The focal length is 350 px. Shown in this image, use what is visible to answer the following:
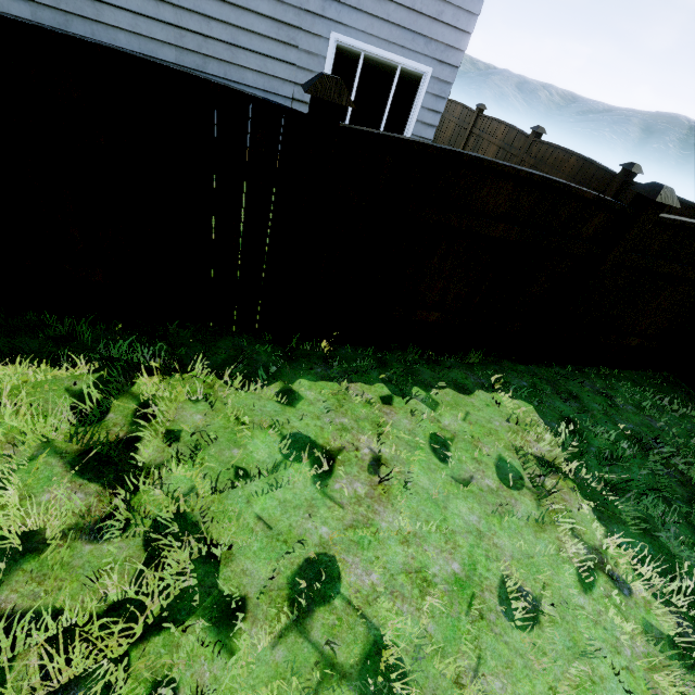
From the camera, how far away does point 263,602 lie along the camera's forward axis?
1.97 metres

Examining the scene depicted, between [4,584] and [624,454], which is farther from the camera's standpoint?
[624,454]

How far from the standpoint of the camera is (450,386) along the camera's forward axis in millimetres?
3814

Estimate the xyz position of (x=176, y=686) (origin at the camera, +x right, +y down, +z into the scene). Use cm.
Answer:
(-81, 160, 164)

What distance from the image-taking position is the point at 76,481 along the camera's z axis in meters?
2.16

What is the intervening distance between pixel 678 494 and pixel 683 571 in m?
0.97

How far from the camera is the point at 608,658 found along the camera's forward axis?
222 cm

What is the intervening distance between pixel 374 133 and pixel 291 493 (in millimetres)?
2617

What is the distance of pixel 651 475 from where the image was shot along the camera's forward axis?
11.8 feet

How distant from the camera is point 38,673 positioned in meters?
1.49

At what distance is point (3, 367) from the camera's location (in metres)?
2.44

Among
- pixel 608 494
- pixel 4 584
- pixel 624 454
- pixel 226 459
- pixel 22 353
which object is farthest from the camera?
pixel 624 454

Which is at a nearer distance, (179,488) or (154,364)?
(179,488)

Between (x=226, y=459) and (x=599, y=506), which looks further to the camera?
(x=599, y=506)

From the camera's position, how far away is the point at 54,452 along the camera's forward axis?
2.26 meters

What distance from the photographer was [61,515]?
6.61 ft

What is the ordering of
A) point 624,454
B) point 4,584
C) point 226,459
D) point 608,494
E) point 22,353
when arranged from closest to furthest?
point 4,584
point 226,459
point 22,353
point 608,494
point 624,454

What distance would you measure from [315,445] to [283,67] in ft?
22.3

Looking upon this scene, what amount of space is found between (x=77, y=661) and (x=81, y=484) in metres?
0.92

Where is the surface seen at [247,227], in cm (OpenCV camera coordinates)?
(-81, -96, 279)

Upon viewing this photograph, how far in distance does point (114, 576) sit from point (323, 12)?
26.0 ft

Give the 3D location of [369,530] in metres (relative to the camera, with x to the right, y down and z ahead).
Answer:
(0.16, 1.27, 2.42)

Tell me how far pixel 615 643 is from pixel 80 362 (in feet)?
14.3
